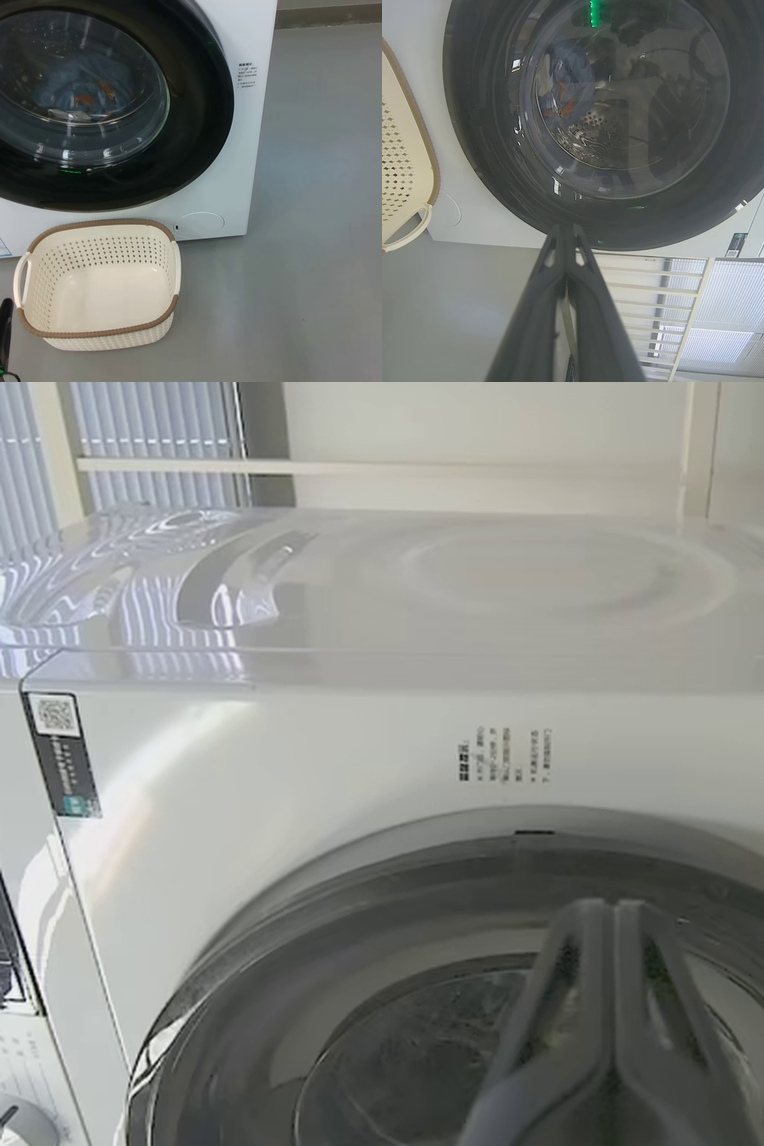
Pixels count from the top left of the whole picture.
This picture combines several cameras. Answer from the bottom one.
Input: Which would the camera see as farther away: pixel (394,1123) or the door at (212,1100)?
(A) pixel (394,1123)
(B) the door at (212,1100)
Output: A
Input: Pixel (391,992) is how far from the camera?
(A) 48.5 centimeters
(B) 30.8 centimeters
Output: A
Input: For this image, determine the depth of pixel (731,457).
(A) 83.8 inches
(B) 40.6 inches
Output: B
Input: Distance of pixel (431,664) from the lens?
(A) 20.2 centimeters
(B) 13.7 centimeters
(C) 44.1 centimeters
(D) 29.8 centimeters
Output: C
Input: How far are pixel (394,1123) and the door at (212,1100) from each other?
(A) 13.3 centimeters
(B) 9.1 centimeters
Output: A
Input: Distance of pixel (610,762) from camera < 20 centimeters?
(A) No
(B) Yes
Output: A
